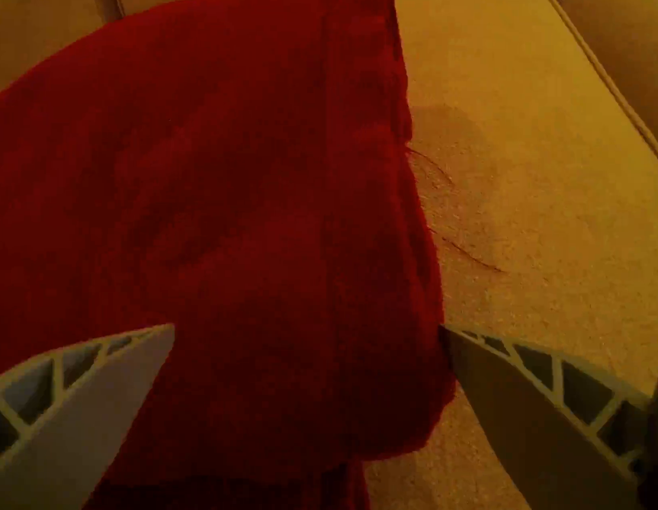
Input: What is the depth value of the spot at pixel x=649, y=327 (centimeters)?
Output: ~15.9 cm
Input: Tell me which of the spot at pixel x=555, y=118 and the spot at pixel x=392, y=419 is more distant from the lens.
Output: The spot at pixel x=555, y=118
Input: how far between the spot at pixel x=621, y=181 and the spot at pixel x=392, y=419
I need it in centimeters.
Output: ~20.1 cm
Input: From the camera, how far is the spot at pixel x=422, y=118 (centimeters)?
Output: ~25.5 cm
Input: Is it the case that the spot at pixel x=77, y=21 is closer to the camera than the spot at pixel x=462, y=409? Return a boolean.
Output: False
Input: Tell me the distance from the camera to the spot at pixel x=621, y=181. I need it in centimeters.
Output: ~20.8 cm
